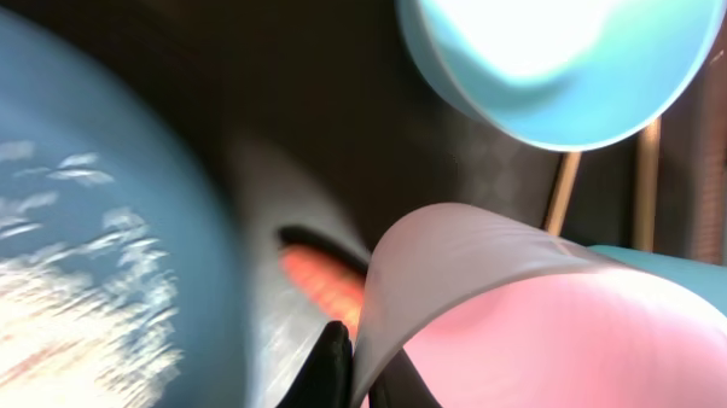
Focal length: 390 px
* **the wall at <548, 336> camera range:** 12 cm.
* **the point at <250, 6> camera range:** 14 cm.
* **the point at <457, 267> camera range:** 8 cm.
* **the point at <477, 388> camera range:** 12 cm.
